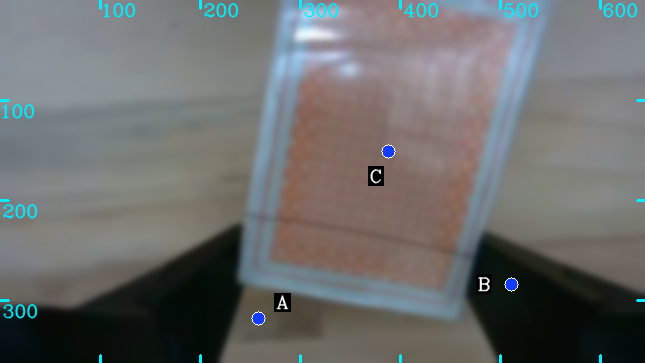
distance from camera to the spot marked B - 0.077 m.
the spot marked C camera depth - 0.086 m.
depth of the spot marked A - 0.119 m.
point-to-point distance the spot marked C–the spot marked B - 0.044 m.
